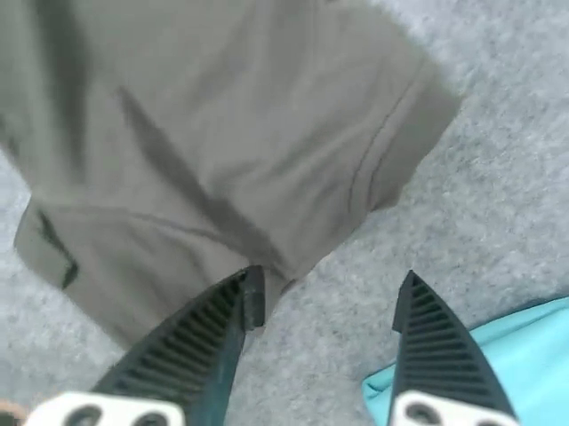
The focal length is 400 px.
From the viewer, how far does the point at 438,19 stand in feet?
0.637

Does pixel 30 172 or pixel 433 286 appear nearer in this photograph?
pixel 30 172

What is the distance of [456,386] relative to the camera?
8.0cm

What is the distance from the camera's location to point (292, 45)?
189 millimetres

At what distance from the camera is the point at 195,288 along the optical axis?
0.692 feet

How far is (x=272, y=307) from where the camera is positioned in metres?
0.221

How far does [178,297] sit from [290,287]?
0.060 metres

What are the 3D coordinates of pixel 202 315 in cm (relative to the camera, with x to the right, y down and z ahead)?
(-2.4, 2.7, 10.5)

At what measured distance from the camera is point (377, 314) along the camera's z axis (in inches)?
9.17

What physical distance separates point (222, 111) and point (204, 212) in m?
0.051

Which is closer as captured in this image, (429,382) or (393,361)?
(429,382)

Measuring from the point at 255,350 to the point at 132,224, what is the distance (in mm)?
97

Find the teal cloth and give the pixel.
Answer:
[498,372]

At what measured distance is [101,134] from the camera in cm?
18.8

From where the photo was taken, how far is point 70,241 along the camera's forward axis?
0.197 metres

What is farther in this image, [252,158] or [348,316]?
[348,316]

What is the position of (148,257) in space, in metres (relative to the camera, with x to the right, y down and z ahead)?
(-0.073, 0.022, 0.203)

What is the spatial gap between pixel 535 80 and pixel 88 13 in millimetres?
218
